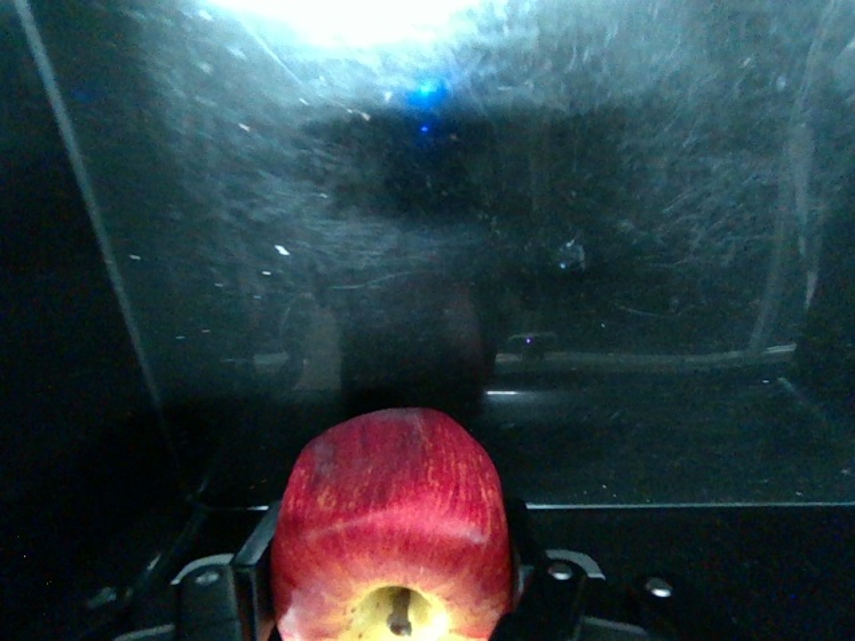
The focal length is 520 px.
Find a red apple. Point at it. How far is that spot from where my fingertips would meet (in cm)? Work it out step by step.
Where the fingertips would meet: pixel (399, 522), depth ≈ 16.4 cm
Red apple: pixel (390, 501), depth ≈ 12.6 cm
Ahead = object depth - fingertip depth = 12.6 - 16.4 = -3.8 cm
Right of the fingertips ≈ 0.0 cm
Down from the fingertips ≈ -2.0 cm
Total distance = sqrt(ahead^2 + right^2 + down^2) = sqrt((-3.8)^2 + 0.0^2 + (-2.0)^2) = 4.3 cm
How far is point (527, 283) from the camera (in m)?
0.17
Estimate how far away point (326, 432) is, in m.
0.16
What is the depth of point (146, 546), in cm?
18.7
